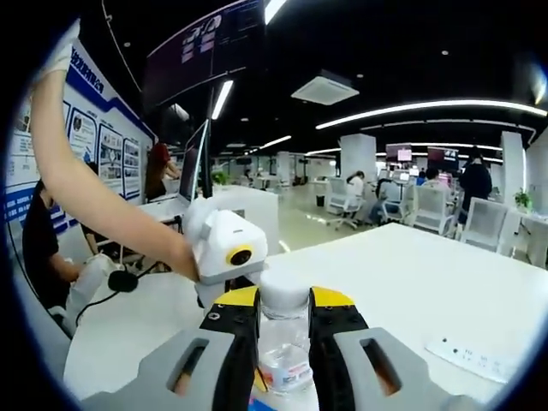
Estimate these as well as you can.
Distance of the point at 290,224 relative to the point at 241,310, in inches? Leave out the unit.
134.3
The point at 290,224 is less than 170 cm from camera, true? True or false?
False.
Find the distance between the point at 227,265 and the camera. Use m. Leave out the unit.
0.154
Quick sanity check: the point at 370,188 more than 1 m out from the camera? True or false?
True.
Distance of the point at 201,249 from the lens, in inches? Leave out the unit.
6.0
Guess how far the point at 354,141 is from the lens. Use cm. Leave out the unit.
475.9
